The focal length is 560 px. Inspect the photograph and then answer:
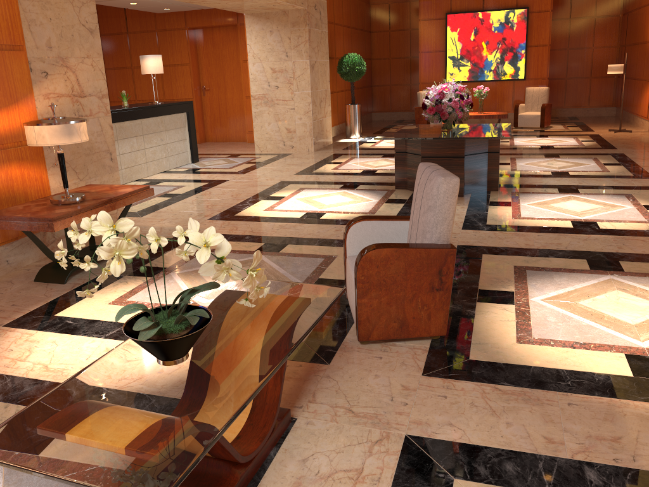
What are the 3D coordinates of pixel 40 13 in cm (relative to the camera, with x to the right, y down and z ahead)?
(-256, -187, 508)

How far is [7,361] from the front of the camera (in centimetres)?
328

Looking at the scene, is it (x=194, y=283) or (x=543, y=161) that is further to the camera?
(x=543, y=161)

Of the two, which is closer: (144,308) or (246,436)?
(144,308)

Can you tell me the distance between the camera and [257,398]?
247 centimetres

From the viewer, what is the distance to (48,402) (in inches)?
76.2

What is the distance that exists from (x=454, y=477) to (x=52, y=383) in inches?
84.2

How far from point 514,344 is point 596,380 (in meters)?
0.50

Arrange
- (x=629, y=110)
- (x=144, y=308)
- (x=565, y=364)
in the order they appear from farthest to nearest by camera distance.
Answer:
(x=629, y=110) → (x=565, y=364) → (x=144, y=308)

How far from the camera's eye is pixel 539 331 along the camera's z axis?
3345 millimetres

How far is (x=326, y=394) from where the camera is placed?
9.17 ft

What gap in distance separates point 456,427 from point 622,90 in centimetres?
1492

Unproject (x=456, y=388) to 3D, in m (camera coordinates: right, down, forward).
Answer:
(0.65, 0.83, 2.79)

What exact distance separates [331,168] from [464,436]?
7100 mm

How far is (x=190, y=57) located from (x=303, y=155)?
428 centimetres

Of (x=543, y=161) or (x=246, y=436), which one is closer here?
(x=246, y=436)

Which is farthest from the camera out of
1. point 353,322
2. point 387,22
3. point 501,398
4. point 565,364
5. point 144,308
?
point 387,22

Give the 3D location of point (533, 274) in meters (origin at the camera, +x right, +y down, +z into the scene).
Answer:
(1.58, 0.41, 4.24)

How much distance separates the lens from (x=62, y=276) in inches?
178

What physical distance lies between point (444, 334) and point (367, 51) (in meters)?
14.8

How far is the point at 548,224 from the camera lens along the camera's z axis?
5.53 metres

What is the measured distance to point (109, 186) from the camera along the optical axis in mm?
5246

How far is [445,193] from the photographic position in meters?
3.13
